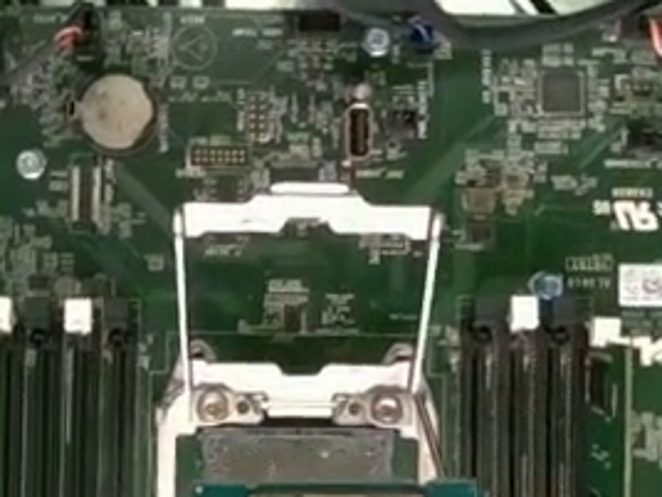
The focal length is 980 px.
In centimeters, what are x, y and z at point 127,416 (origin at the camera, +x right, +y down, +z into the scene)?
(-5.5, 4.5, 26.2)

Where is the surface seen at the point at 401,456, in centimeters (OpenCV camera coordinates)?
(1.9, 5.6, 26.8)

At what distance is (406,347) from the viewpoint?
0.27m

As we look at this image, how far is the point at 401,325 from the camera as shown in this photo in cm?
27.1

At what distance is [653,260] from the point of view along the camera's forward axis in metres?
0.28

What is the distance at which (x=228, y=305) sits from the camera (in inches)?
10.53

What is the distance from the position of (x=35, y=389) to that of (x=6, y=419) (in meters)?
0.01

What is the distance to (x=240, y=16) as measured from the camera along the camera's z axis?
10.60 inches

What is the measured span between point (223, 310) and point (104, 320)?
33 mm

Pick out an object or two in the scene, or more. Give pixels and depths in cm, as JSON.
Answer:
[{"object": "green motherboard", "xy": [608, 149], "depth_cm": 27.6}]

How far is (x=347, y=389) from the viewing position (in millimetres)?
261

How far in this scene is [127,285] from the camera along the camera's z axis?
26.6cm

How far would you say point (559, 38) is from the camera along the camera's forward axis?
0.902 feet

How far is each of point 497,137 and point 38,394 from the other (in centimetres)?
14.3

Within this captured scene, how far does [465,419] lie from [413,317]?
3.0cm
